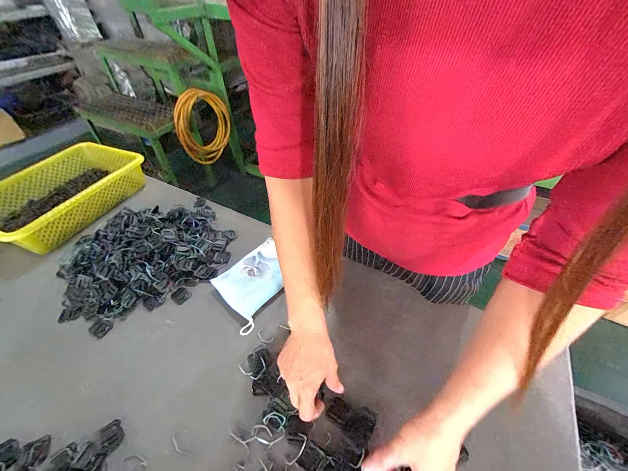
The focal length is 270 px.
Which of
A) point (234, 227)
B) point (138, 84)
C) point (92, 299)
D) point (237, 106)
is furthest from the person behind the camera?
point (138, 84)

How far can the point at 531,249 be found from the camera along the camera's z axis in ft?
0.830

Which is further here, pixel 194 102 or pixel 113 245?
pixel 194 102

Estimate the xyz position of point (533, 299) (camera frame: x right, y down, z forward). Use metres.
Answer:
(0.205, 0.060, 0.249)

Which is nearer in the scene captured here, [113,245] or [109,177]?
[113,245]

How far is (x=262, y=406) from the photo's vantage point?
39.9cm

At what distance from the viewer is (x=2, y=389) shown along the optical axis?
41.9cm

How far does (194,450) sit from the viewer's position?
365 mm

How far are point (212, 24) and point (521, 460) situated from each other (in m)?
1.962

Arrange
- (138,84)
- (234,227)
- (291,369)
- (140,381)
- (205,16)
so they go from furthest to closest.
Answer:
(138,84)
(205,16)
(234,227)
(140,381)
(291,369)

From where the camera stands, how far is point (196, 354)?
0.464 m

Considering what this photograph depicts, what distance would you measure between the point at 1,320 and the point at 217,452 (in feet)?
1.659

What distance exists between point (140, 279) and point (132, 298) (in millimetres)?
37

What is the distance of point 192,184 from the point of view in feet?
5.193

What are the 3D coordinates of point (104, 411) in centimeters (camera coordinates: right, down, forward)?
(-31.7, 26.6, 40.1)

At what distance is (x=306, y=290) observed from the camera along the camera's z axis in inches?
13.51

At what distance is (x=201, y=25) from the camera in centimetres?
138.6

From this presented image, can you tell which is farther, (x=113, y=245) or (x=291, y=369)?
(x=113, y=245)

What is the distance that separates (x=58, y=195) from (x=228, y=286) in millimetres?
639

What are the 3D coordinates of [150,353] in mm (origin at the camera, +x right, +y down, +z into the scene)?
(-285, 206, 464)

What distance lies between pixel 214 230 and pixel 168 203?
0.167 metres

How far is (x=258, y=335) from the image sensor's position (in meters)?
0.476

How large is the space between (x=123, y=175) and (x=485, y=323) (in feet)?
2.783
